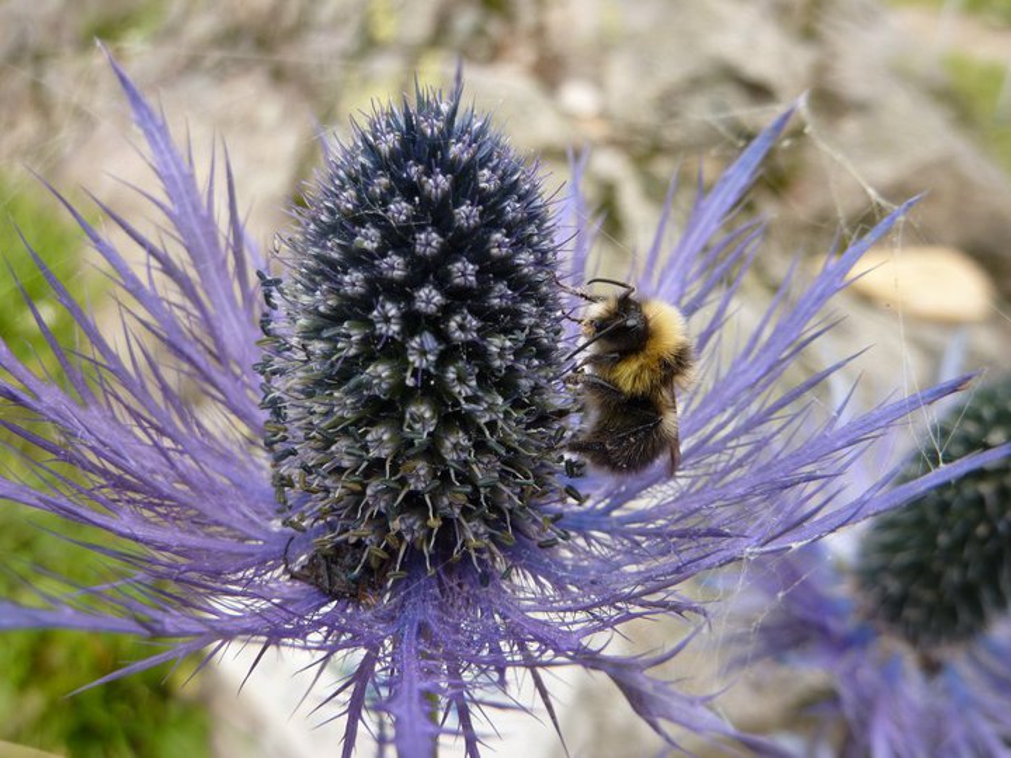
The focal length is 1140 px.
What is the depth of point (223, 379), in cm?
9.8
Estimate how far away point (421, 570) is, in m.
0.086
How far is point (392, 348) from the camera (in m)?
0.085
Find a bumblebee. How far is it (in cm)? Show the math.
Location: (631, 381)
Edge pixels: (628, 472), (633, 288)
Span in pixels = sqrt((633 - 628)**2 + (472 - 288)**2) = 184 px
Physical span ~ 1.4 cm
Depth = focal length * physical span / span in pixels = 1140 * 1.4 / 184 = 8.7 cm
